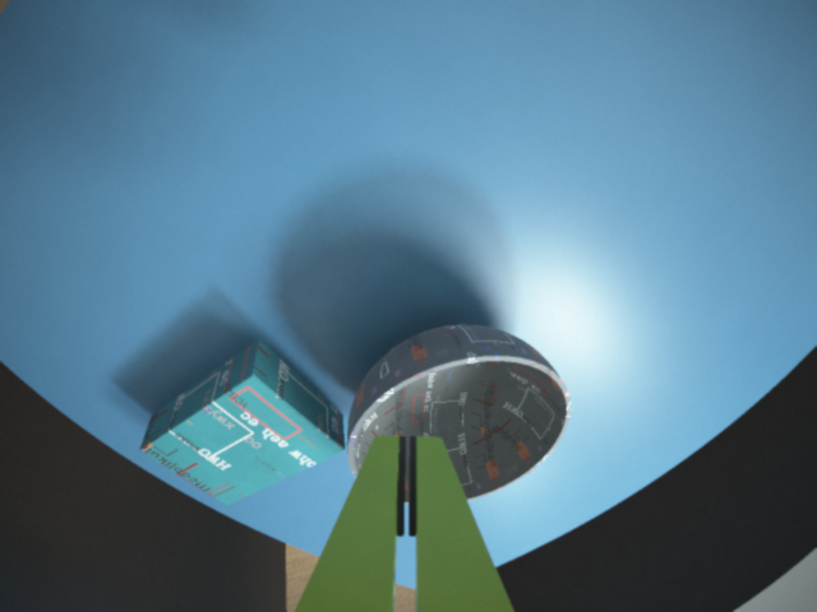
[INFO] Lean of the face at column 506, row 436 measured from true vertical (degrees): 24
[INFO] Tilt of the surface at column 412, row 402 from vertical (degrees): 90
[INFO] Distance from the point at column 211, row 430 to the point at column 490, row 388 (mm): 165
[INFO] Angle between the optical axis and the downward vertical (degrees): 34
